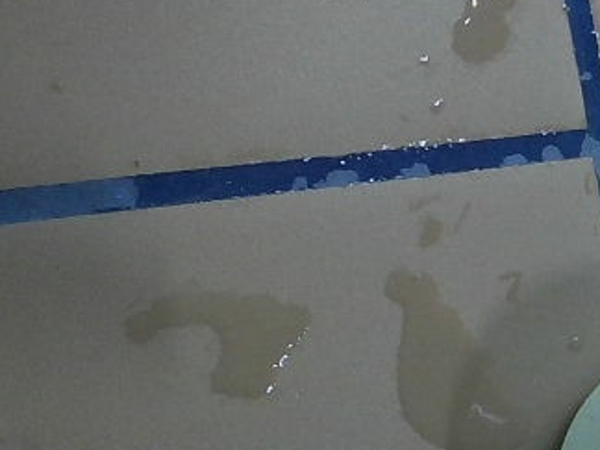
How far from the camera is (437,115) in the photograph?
28.3 cm

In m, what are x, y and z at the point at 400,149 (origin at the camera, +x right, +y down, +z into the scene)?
(0.033, -0.025, 0.279)

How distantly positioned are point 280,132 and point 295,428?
91 mm

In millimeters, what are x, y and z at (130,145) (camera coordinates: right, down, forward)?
(-50, -24, 259)

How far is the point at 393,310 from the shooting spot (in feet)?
0.898

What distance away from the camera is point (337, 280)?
10.65 inches

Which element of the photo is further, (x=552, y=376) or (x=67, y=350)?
(x=552, y=376)

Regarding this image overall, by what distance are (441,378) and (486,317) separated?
0.025 metres

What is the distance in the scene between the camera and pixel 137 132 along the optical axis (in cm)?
26.0

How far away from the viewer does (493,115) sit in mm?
288

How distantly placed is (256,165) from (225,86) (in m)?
0.026

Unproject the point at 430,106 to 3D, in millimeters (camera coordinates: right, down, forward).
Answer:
(43, -39, 283)

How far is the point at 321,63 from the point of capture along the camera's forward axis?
27.5cm

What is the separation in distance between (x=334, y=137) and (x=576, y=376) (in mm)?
115

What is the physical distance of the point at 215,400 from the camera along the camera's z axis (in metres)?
0.259

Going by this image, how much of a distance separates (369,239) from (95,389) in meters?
0.093

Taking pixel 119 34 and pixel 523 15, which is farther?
pixel 523 15

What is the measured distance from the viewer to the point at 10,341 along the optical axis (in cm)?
24.8

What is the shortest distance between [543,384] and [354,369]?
0.066 metres

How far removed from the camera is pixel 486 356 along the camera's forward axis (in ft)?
0.918

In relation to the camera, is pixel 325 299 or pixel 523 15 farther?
pixel 523 15
